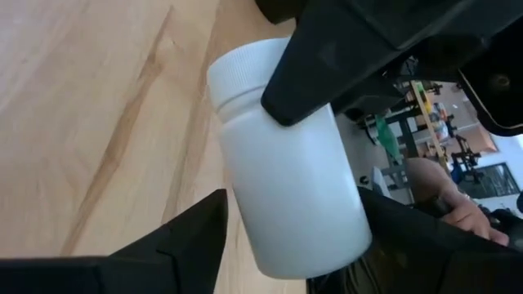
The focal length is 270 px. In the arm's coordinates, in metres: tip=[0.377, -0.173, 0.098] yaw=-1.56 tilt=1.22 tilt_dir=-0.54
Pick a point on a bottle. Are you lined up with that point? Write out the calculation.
Bottle: pixel (302, 211)
Spot straight below the gripper: (142, 235)
Error right in the image ≈ -0.022 m (as if seen from straight overhead; perspective puts the point's pixel right of the landing spot)
Error up in the image ≈ -0.017 m (as if seen from straight overhead; perspective puts the point's pixel above the landing spot)
Image right, in the arm's axes = (cos(yaw), sin(yaw)) = (cos(-1.56), sin(-1.56)) = (0.011, -1.000)
Image up, in the arm's axes = (-sin(yaw), cos(yaw)) = (1.000, 0.011)
Move = error right × image right + error up × image up = -0.022 × (0.011, -1.000) + (-0.017) × (1.000, 0.011) = (-0.017, 0.022) m
Goal = tip + move = (0.377, -0.173) + (-0.017, 0.022) = (0.360, -0.151) m
Distance to move = √((-0.017)² + 0.022²) = 0.028 m
Lined up (within 0.02 m)? 0.028 ≥ 0.02, so no
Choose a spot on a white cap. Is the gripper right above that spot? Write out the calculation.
White cap: pixel (240, 72)
Spot straight below the gripper: (142, 235)
Error right in the image ≈ -0.049 m (as if seen from straight overhead; perspective puts the point's pixel right of the landing spot)
Error up in the image ≈ 0.020 m
Image right, in the arm's axes = (cos(yaw), sin(yaw)) = (cos(-1.56), sin(-1.56)) = (0.011, -1.000)
Image up, in the arm's axes = (-sin(yaw), cos(yaw)) = (1.000, 0.011)
Move = error right × image right + error up × image up = -0.049 × (0.011, -1.000) + 0.020 × (1.000, 0.011) = (0.019, 0.049) m
Goal = tip + move = (0.377, -0.173) + (0.019, 0.049) = (0.396, -0.124) m
Distance to move = √(0.019² + 0.049²) = 0.053 m
Lined up (within 0.02 m)? 0.053 ≥ 0.02, so no
